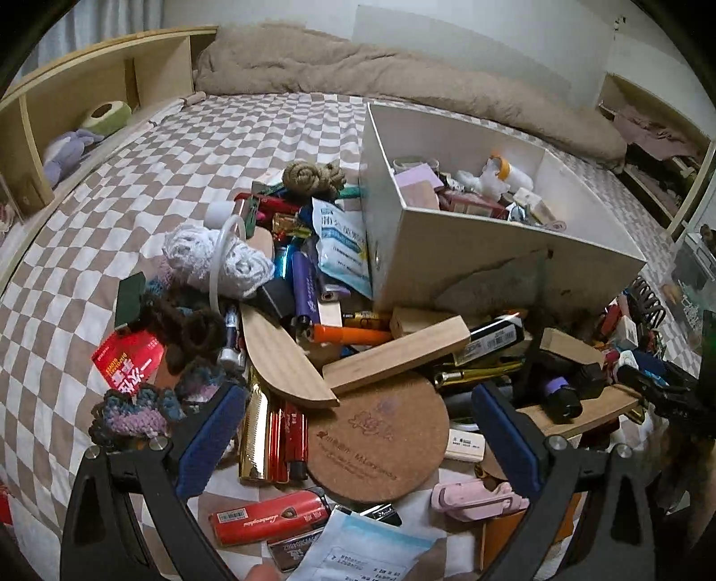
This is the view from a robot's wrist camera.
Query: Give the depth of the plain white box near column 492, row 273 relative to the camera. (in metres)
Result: about 0.177 metres
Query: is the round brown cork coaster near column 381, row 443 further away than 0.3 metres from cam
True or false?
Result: false
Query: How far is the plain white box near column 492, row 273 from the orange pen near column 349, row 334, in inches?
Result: about 4.3 inches
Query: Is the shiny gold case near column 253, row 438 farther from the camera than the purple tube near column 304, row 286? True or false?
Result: false
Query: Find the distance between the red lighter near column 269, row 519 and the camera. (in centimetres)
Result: about 11.4 centimetres
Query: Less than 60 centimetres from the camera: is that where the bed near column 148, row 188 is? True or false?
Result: true
